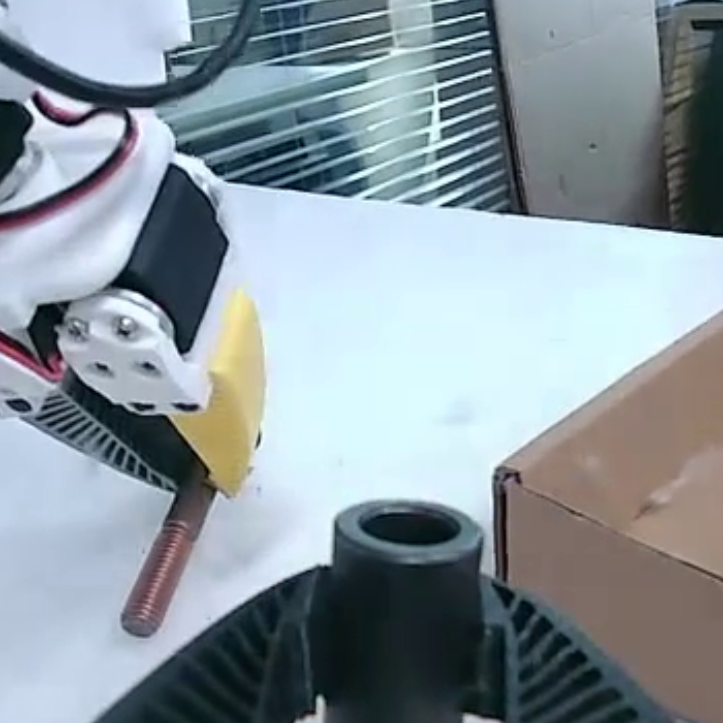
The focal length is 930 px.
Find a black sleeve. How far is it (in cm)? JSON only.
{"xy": [403, 713], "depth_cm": 12.0}
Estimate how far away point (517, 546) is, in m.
0.207
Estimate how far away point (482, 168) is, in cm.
114.0
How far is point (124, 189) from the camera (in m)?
0.190
